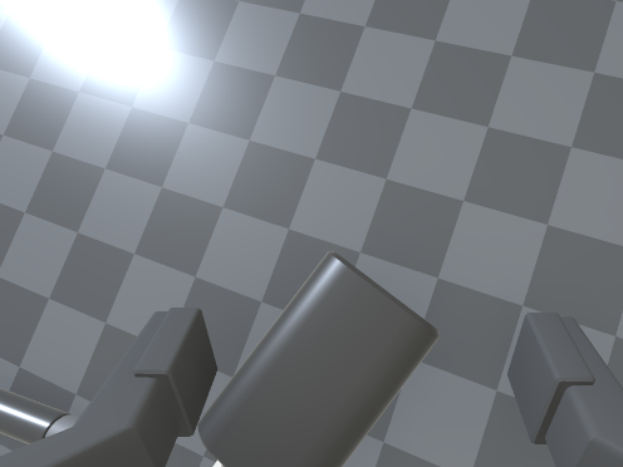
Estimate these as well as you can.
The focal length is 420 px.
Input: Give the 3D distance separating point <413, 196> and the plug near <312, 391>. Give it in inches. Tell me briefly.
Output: Looks like 2.2in.
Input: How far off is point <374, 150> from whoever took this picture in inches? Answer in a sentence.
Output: That's 4.5in.
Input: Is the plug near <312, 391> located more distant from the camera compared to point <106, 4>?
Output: No.
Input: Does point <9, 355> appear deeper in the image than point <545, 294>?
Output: Yes.
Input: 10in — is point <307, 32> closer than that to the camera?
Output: Yes.
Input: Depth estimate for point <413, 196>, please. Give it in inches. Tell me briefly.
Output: 4.3in.
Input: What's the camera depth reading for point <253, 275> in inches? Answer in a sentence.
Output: It's roughly 4.6in from the lens.
